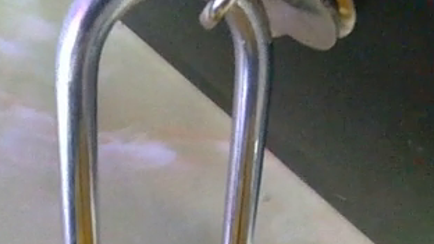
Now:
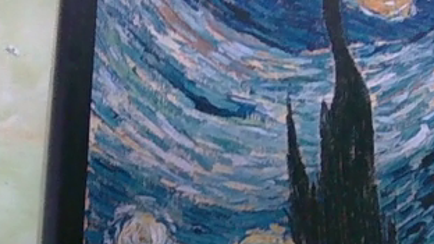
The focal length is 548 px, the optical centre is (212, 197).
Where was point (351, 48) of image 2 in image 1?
out of view
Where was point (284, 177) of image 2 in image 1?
out of view
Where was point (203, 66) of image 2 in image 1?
out of view
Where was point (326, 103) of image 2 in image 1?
out of view
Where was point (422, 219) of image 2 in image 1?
out of view
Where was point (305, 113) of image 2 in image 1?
out of view
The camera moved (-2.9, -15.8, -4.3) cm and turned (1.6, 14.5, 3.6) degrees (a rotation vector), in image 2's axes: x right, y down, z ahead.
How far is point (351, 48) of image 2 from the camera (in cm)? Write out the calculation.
In image 1: out of view, so can't triangulate
Depth by eye ≈ 10.2 cm
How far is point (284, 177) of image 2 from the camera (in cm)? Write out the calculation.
In image 1: out of view, so can't triangulate
Depth by eye ≈ 9.4 cm
